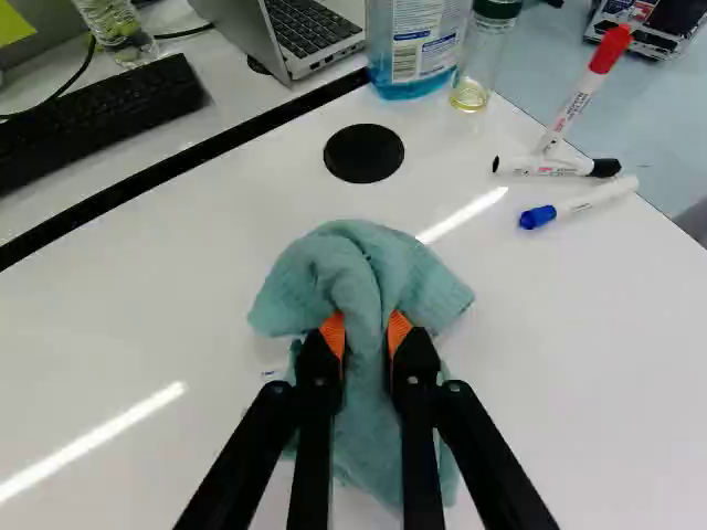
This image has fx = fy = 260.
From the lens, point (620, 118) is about 127.8 centimeters away.
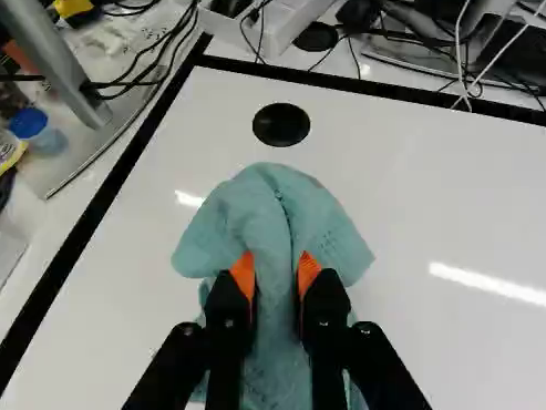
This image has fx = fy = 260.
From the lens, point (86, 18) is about 61.8 centimeters away.
